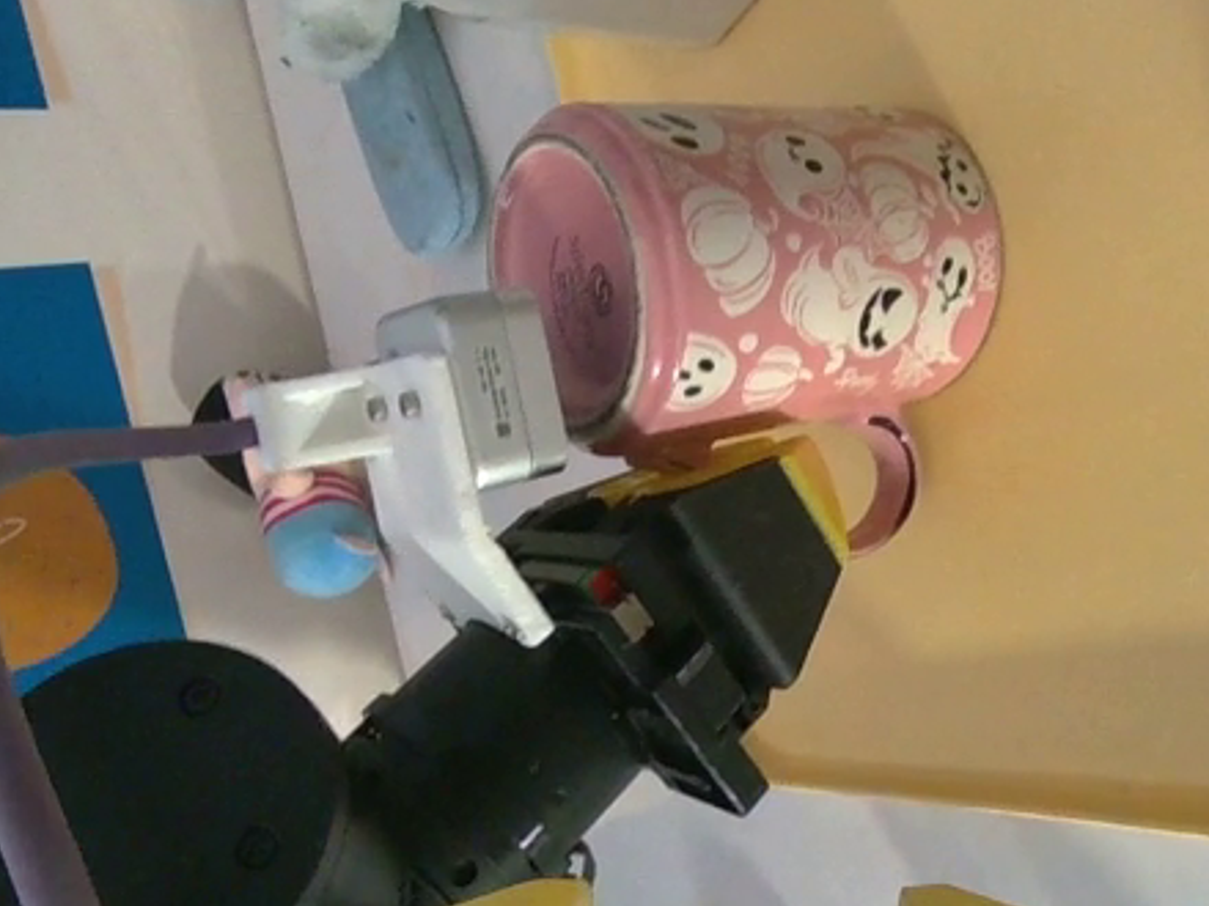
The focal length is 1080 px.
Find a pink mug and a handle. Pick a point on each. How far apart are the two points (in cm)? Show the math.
Pink mug: at (765, 270), depth ≈ 24.6 cm
Handle: at (883, 484), depth ≈ 34.7 cm
Gap across the image ≈ 6.0 cm
Depth gap = 34.7 - 24.6 = 10.1 cm
Straight-line distance = √(gap across the image² + depth gap²) = √(6.0² + 10.1²) = 11.7 cm
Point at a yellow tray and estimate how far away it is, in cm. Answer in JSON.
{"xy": [1180, 517], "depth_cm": 27.5}
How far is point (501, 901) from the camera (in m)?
0.085
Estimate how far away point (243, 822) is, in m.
0.162
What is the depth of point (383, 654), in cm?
86.9
